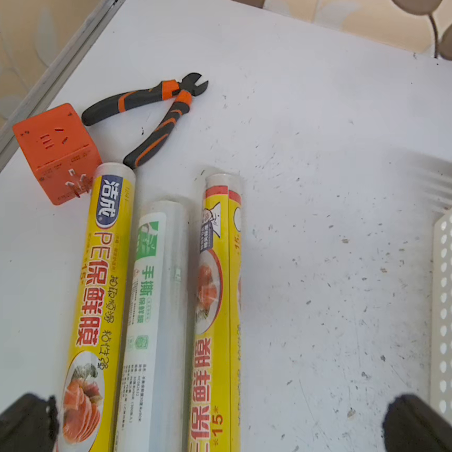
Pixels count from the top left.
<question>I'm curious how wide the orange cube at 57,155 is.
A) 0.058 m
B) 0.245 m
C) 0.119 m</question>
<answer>A)</answer>
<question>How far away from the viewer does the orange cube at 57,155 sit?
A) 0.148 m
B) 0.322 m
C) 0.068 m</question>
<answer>B)</answer>
